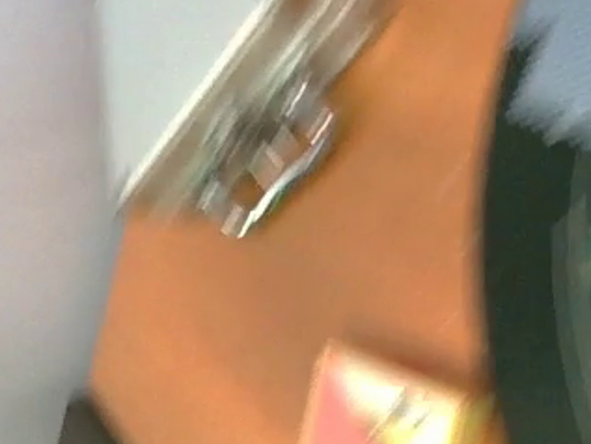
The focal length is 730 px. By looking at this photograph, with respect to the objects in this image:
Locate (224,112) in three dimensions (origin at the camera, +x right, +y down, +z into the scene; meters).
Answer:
(-0.038, -0.059, 0.408)

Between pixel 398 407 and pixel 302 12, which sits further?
pixel 302 12

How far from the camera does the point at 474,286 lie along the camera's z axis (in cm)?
30.2

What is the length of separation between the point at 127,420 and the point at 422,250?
1.084ft

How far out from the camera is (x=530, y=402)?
0.27 metres

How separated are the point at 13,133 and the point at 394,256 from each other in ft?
1.26

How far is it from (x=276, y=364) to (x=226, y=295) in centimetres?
7.3

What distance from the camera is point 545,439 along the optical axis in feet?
0.86

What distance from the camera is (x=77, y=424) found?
65.4 centimetres

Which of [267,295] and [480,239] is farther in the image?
[267,295]

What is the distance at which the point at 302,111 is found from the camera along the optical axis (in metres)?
0.39

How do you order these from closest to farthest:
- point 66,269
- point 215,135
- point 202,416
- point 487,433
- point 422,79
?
point 487,433, point 422,79, point 215,135, point 202,416, point 66,269

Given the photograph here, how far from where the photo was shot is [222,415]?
17.76 inches

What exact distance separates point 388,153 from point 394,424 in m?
0.13

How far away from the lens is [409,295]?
333 mm

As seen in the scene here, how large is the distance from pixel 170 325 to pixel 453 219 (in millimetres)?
271

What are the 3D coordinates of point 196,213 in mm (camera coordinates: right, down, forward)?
(-65, -5, 492)

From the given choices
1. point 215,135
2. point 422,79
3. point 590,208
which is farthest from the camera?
point 215,135

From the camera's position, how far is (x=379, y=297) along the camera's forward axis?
1.146 feet

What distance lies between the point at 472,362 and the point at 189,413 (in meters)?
0.25

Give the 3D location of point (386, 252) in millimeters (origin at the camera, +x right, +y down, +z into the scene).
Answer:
(44, 15, 351)

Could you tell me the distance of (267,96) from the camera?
40.2 centimetres

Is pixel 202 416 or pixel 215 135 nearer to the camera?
pixel 215 135
